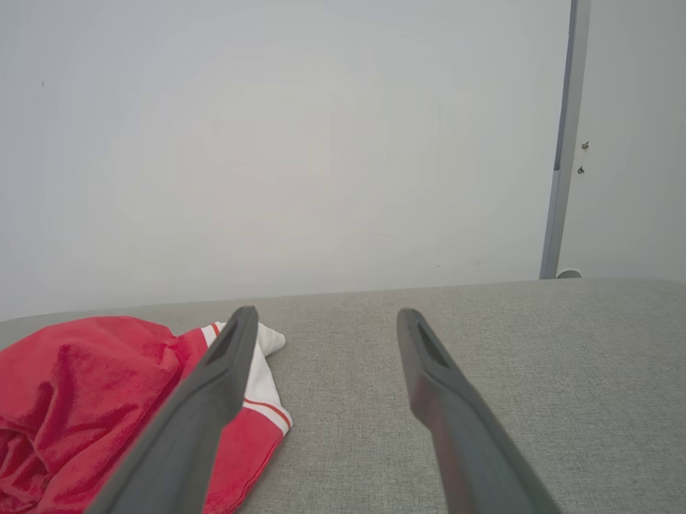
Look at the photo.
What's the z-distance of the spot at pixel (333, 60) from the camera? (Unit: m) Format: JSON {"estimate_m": 0.502}
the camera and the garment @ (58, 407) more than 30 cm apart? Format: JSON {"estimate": false}
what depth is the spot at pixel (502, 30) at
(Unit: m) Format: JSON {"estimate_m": 0.477}
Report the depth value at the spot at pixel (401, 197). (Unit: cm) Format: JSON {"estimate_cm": 57.0}
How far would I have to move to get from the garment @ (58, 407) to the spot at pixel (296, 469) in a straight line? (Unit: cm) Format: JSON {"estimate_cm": 15.5}
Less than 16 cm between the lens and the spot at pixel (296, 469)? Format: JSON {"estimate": false}
